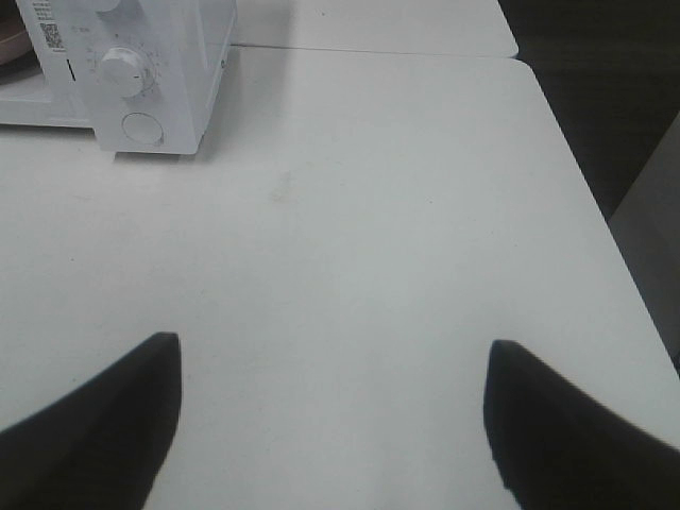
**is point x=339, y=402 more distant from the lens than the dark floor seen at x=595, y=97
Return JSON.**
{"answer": false}

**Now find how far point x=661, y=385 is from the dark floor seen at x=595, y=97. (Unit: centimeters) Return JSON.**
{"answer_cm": 181.7}

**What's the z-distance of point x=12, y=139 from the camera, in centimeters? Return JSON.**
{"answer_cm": 54.3}

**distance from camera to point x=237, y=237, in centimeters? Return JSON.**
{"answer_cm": 47.2}

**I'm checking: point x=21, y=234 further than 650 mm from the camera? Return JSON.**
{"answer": false}

